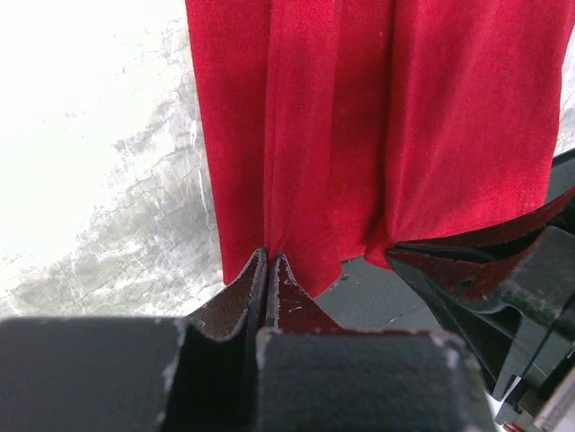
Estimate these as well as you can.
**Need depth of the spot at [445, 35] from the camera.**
185 millimetres

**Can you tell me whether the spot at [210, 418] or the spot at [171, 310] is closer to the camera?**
the spot at [210, 418]

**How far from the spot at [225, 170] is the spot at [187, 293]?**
73 millimetres

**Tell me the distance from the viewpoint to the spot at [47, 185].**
153 millimetres

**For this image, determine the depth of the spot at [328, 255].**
190 millimetres

